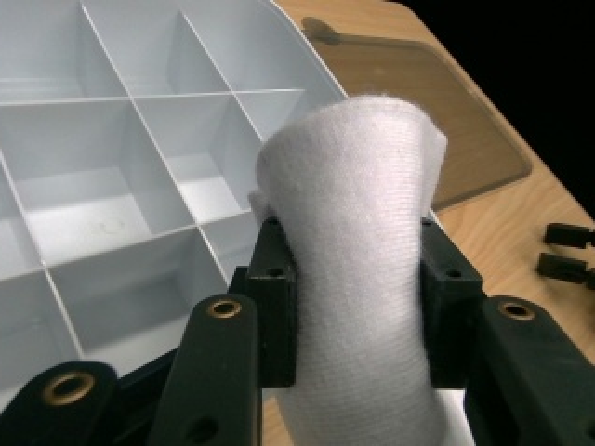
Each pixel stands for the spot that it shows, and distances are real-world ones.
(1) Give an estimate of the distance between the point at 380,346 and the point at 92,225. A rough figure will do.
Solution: around 9 in
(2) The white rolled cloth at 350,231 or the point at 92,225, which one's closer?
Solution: the white rolled cloth at 350,231
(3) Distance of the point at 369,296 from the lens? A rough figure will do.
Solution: around 3 in
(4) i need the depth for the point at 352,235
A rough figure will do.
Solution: around 3 in
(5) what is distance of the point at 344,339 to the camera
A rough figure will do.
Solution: around 3 in
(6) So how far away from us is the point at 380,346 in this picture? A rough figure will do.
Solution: around 3 in
